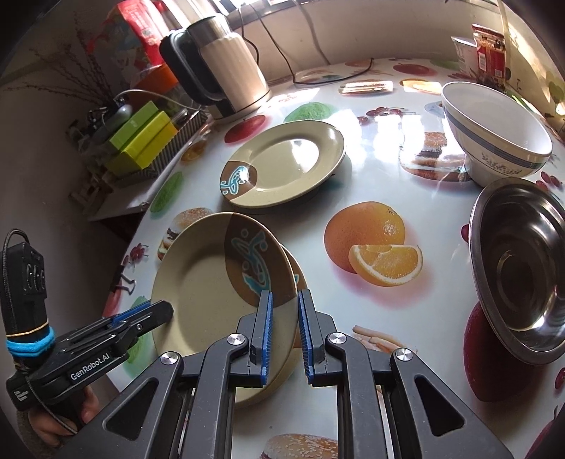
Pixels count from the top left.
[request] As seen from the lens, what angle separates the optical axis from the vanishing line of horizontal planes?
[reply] 49 deg
